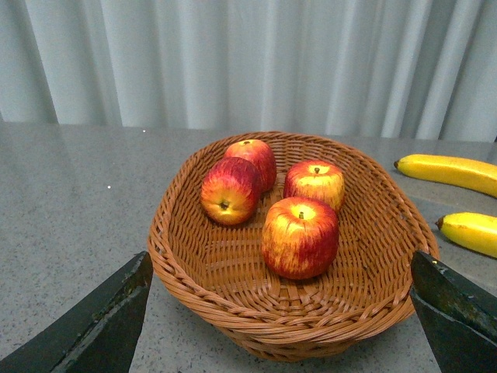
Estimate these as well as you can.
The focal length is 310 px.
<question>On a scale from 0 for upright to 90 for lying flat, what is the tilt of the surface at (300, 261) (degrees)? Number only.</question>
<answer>1</answer>
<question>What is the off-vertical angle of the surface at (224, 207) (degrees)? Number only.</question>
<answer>1</answer>
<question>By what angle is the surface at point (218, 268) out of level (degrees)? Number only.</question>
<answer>1</answer>
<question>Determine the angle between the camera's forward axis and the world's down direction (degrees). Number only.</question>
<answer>61</answer>
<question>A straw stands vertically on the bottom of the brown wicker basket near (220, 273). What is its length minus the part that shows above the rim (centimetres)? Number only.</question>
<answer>6.0</answer>
